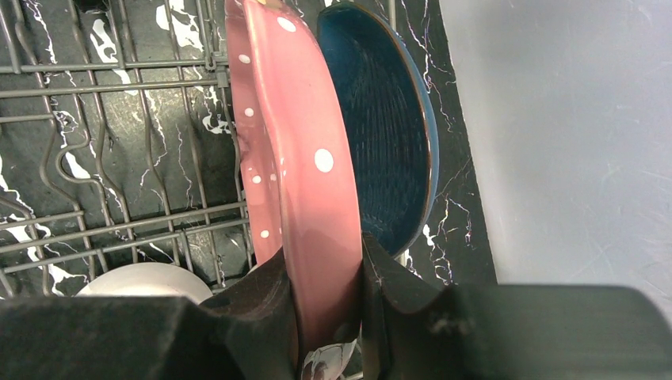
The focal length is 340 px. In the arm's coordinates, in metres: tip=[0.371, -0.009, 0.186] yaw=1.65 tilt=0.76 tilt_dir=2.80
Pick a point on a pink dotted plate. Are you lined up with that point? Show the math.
Pink dotted plate: at (292, 138)
Where the gripper would land if lowered straight down: (275, 191)
Gap right in the image: about -0.028 m (measured in the arm's xy plane; from this camera angle, the point appears right of the landing spot)
Gap up in the image: about 0.044 m
Image right, in the arm's axes = (cos(yaw), sin(yaw)) = (cos(1.65), sin(1.65)) = (-0.079, 0.997)
Image up, in the arm's axes = (-sin(yaw), cos(yaw)) = (-0.997, -0.079)
Move = gap right * image right + gap up * image up = -0.028 * (-0.079, 0.997) + 0.044 * (-0.997, -0.079) = (-0.042, -0.031) m
Target = tip + move = (0.371, -0.009) + (-0.042, -0.031) = (0.329, -0.040) m
Length of the move = sqrt((-0.042)^2 + (-0.031)^2) = 0.052 m
Lined up (within 0.02 m)? 0.052 >= 0.02, so no
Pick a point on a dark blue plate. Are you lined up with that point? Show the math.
Dark blue plate: at (379, 83)
Where the gripper would land if lowered straight down: (275, 191)
Gap right in the image: about 0.045 m
Gap up in the image: about 0.071 m
Image right, in the arm's axes = (cos(yaw), sin(yaw)) = (cos(1.65), sin(1.65)) = (-0.079, 0.997)
Image up, in the arm's axes = (-sin(yaw), cos(yaw)) = (-0.997, -0.079)
Move = gap right * image right + gap up * image up = 0.045 * (-0.079, 0.997) + 0.071 * (-0.997, -0.079) = (-0.074, 0.039) m
Target = tip + move = (0.371, -0.009) + (-0.074, 0.039) = (0.297, 0.030) m
Length of the move = sqrt((-0.074)^2 + 0.039^2) = 0.084 m
Lined up (within 0.02 m)? 0.084 >= 0.02, so no
